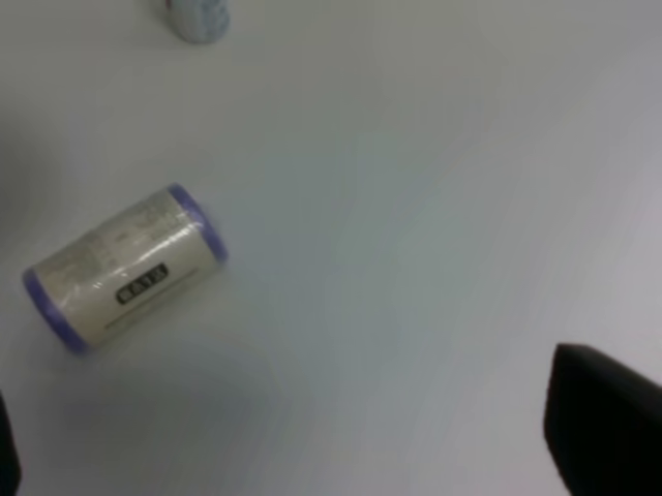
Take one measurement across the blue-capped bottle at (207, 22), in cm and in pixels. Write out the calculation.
True size ≈ 4.9 cm
Opposite edges: (170, 22), (229, 22)
Size in pixels = 229 - 170 = 59 px
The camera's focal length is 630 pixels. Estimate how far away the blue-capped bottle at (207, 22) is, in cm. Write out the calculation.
Depth = focal length * true size / size in pixels = 630 * 4.9 / 59 = 52.3 cm
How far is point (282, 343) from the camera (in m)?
0.41
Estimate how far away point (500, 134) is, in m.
0.47
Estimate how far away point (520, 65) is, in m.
0.50
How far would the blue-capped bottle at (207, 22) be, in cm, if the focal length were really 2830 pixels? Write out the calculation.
Depth = focal length * true size / size in pixels = 2830 * 4.9 / 59 = 235.0 cm
